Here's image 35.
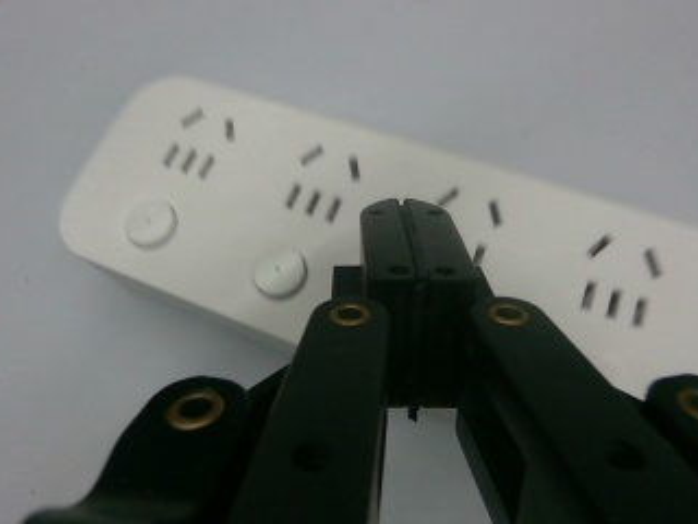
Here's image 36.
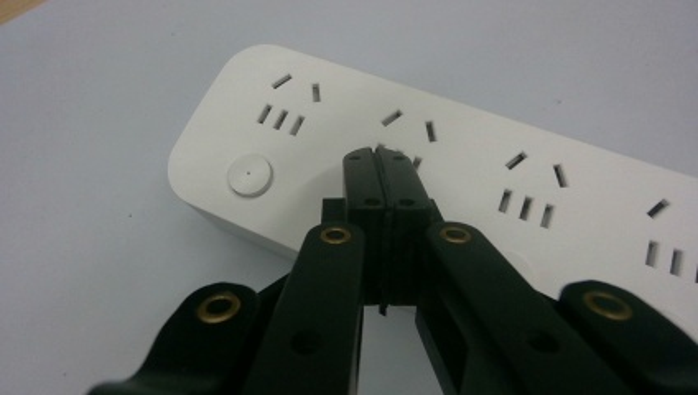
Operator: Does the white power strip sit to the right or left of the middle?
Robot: Right.
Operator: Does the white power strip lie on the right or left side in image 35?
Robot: Left.
